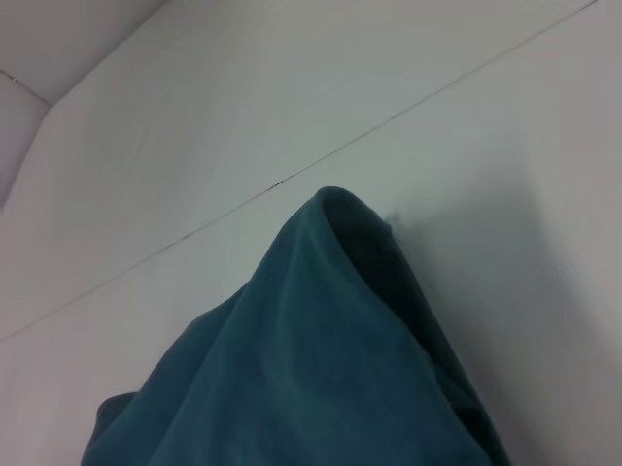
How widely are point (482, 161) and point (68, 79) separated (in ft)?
3.31

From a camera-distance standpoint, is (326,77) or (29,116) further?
(29,116)

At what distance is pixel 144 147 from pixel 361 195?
415 millimetres

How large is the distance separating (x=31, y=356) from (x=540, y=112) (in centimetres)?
56.1

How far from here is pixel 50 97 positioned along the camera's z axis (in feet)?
3.85

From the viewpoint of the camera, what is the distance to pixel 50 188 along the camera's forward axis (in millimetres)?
913

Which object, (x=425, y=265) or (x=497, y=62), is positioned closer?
(x=425, y=265)

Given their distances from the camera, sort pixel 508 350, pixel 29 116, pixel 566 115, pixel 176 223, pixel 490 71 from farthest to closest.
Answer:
pixel 29 116, pixel 176 223, pixel 490 71, pixel 566 115, pixel 508 350

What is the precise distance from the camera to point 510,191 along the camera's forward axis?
1.028 ft

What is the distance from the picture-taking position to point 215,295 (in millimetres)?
454

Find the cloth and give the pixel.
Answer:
(321, 339)

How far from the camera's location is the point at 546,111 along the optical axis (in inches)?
12.81

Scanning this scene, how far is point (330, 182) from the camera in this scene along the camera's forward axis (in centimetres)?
42.8

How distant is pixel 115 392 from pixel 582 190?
38.0cm

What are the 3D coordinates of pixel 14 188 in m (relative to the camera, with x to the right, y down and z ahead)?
(-0.544, -0.084, 1.071)

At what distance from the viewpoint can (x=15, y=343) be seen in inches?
26.98

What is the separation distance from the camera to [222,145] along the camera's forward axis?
1.908 feet

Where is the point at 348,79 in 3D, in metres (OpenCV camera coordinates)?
(0.026, -0.129, 0.484)
